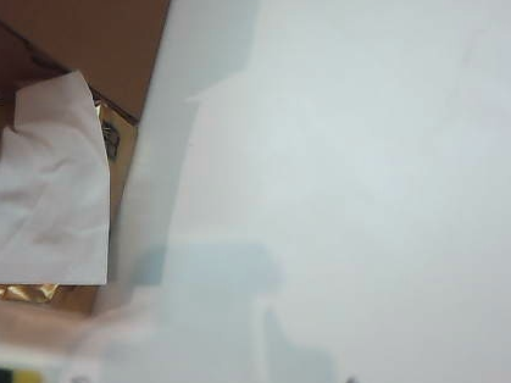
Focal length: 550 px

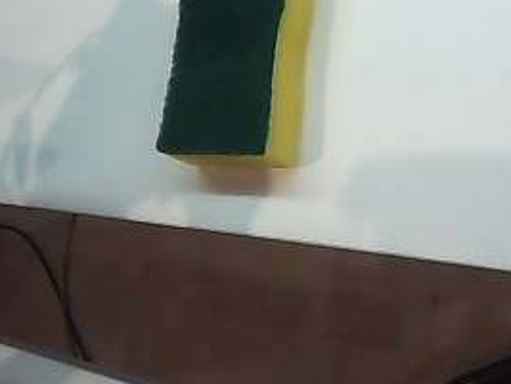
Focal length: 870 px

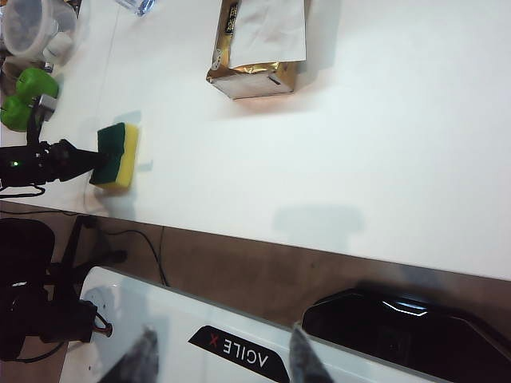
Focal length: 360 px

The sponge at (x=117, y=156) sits 58 cm from the camera.
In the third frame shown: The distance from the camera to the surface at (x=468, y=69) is 32 cm.
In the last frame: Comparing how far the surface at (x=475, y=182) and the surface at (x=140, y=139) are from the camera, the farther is the surface at (x=140, y=139).
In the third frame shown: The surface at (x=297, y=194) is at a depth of 40 cm.
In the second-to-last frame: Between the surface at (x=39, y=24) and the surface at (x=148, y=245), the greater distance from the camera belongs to the surface at (x=148, y=245).
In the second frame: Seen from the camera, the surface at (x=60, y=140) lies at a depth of 55 cm.
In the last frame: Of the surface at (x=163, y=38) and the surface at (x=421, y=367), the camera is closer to the surface at (x=163, y=38).
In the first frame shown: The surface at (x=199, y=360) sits 33 cm from the camera.
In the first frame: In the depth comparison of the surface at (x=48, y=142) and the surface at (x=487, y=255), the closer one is the surface at (x=487, y=255).
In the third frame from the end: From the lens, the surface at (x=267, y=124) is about 37 cm away.
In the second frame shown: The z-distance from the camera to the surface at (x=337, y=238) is 40 cm.
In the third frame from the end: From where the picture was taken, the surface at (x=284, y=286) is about 33 cm away.
